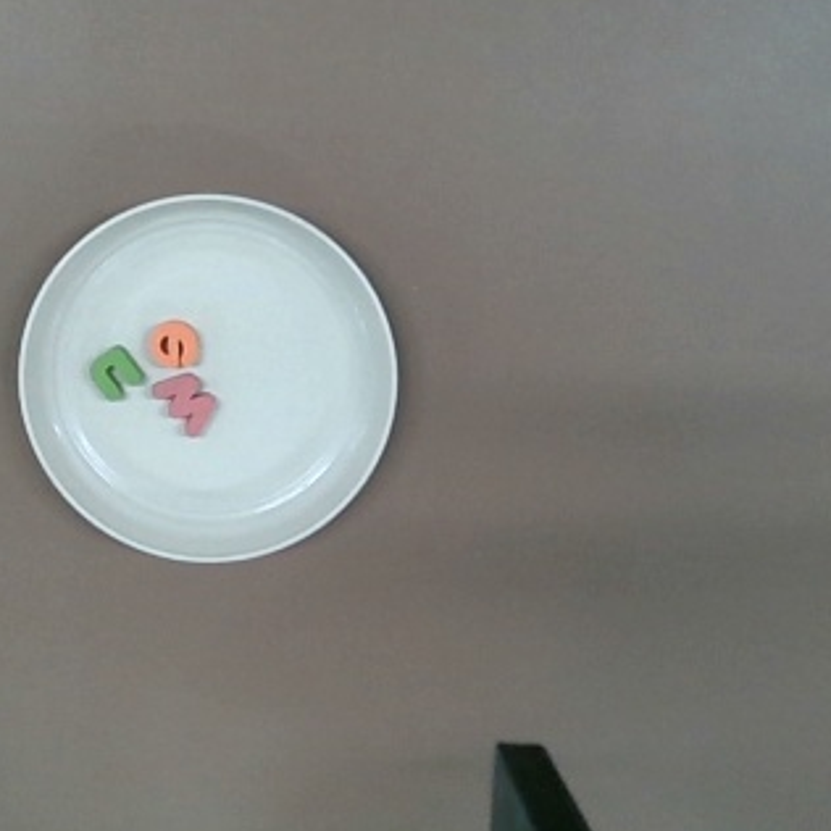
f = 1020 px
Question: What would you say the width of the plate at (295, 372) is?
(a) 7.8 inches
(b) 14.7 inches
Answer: a

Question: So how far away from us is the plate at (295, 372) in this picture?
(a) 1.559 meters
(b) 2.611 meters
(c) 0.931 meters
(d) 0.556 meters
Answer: d

